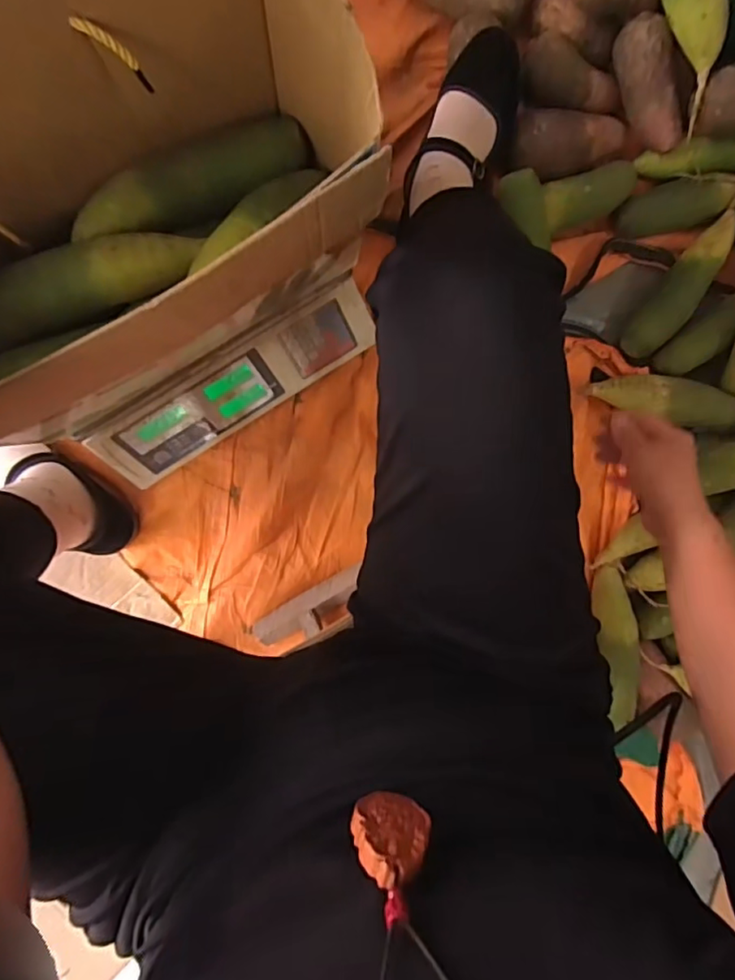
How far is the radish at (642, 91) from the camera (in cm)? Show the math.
Edge pixels: (644, 12), (660, 152)
Real span ≈ 16.9 cm
Span in pixels = √((660 - 644)² + (152 - 12)²) = 141 px
Focal length ≈ 550 px
Distance = focal length · real span / span in pixels = 550 · 16.9 / 141 = 65.9 cm
